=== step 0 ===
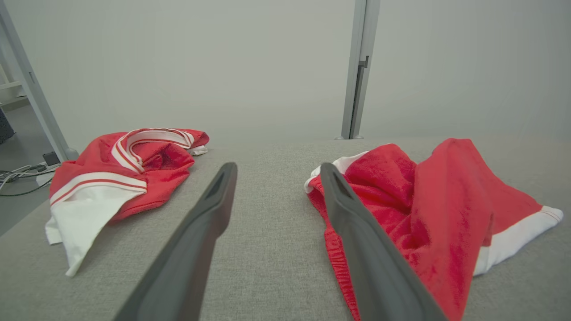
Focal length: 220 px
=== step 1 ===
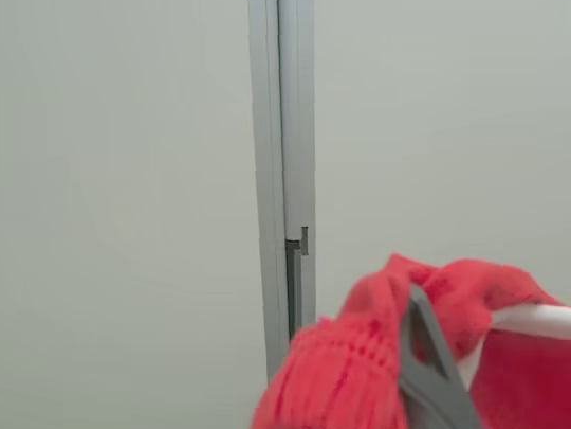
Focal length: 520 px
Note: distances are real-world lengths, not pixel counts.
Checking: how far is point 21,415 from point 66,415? ~3.8 cm
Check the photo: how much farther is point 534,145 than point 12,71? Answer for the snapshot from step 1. ~17.2 cm
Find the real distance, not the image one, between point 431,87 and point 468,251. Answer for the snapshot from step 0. ~68.8 cm
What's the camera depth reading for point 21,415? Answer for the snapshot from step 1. ~54.8 cm
